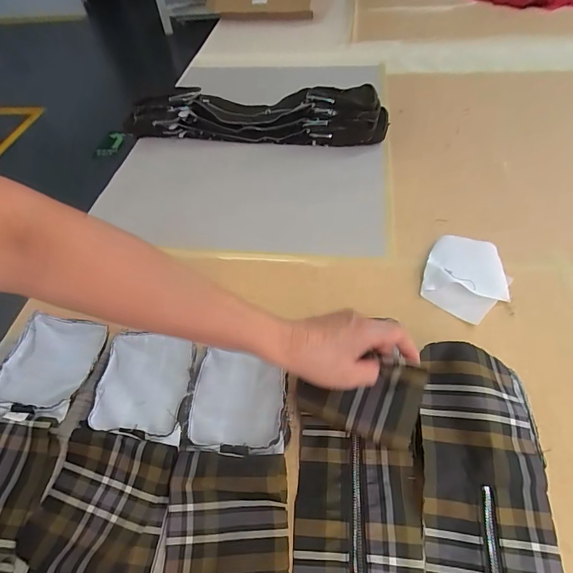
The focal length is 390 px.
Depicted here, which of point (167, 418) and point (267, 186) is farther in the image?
point (267, 186)

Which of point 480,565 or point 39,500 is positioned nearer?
point 480,565

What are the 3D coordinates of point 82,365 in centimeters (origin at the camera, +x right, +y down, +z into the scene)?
(-25.4, 9.9, 48.0)

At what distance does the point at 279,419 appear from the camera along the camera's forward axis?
423 mm

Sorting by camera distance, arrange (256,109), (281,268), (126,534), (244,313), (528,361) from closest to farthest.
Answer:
(244,313)
(126,534)
(528,361)
(281,268)
(256,109)

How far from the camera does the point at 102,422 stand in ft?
1.407

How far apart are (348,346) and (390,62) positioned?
0.876 m

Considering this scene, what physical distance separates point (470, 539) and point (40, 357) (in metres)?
0.517

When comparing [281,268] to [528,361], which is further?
[281,268]

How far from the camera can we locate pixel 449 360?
42.9cm

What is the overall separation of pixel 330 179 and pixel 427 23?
0.635 m

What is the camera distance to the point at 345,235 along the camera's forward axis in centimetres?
84.7

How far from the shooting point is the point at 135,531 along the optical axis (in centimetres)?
37.6

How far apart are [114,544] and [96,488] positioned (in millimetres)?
62

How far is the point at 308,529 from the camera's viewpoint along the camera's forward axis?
14.73 inches

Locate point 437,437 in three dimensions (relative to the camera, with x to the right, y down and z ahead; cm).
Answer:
(15.6, 15.6, 39.9)

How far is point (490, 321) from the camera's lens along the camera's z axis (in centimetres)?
50.8

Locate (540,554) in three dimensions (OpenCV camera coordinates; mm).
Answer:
(227, 240, 346)

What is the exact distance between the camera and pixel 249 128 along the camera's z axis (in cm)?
79.0

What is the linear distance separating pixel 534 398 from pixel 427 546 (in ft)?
0.702

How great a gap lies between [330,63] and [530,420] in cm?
96.0

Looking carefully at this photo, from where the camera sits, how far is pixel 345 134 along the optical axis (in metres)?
0.750

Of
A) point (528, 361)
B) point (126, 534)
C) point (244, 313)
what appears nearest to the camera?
point (244, 313)
